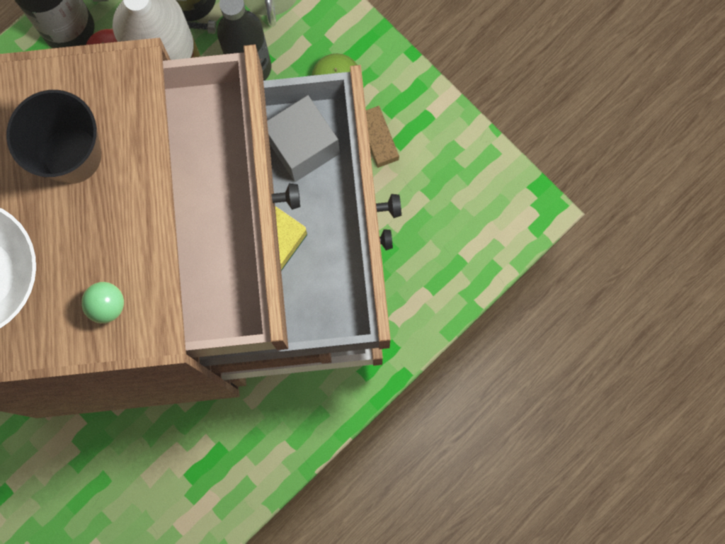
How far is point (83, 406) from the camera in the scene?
5.106ft

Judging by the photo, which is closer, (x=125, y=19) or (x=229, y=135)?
(x=229, y=135)

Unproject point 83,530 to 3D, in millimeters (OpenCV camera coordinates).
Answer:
(-370, 343, 1629)

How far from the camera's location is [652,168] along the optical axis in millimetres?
2458

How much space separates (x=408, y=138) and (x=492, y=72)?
834 mm

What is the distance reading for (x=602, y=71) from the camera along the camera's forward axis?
2493 mm

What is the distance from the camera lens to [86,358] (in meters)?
1.188

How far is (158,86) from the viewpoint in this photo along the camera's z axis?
123.4 centimetres

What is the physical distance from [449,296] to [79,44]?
24.78 inches

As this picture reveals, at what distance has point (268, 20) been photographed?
5.488 feet

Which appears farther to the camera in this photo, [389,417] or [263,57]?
[389,417]

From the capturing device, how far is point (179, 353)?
3.897 ft

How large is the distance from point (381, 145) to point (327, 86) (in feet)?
1.065

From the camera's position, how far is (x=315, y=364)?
149.2cm

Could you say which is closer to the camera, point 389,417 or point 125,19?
point 125,19

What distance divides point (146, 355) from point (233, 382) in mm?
406

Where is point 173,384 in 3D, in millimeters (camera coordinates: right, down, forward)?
(-214, 127, 1385)
